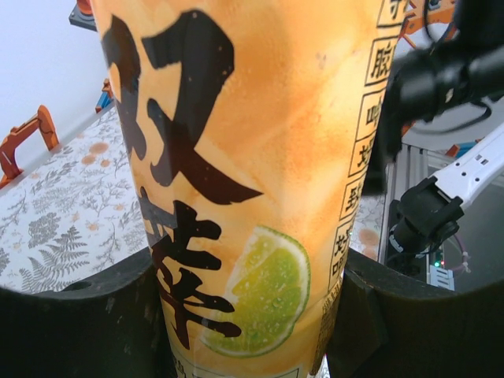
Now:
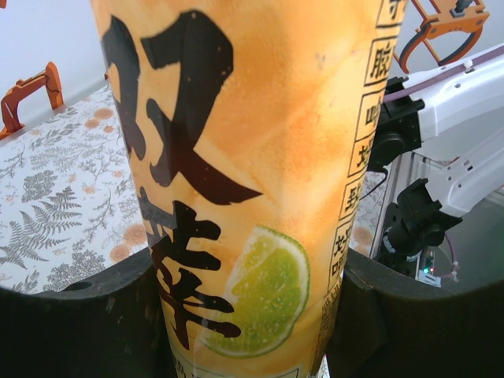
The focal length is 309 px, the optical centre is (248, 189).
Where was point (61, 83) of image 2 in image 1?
[53, 123]
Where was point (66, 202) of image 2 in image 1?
[72, 242]
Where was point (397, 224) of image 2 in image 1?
[401, 221]
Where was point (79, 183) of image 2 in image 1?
[82, 221]
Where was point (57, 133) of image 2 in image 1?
[56, 174]
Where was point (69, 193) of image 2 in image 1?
[74, 233]
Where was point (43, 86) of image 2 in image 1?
[37, 129]
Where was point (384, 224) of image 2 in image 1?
[389, 223]
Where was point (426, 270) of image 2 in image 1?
[437, 264]
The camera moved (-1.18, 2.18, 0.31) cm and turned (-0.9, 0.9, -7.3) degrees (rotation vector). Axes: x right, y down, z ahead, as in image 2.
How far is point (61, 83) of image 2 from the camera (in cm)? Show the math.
Match in image 1: (53, 123)
Lens distortion: small
Corrected for the turn = (53, 123) rotated by (0.9, -0.9, 7.3) degrees = (56, 92)
Disparity in y = 92 − 83 = 9 px, too small to triangulate
Depth ≈ 68.8 cm
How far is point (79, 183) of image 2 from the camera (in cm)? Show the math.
Match in image 1: (82, 221)
Lens distortion: small
Corrected for the turn = (82, 221) rotated by (0.9, -0.9, 7.3) degrees = (73, 195)
Disparity in y = 195 − 183 = 12 px
Pixels from centre = 195 − 189 = 6 px
Depth = (focal length × move down − pixels from centre × move ahead) / disparity = (309 × 2.18 − 6 × 0.31) / 12 = (673.62 − 1.86) / 12 = 671.76 / 12 = 56.0 cm
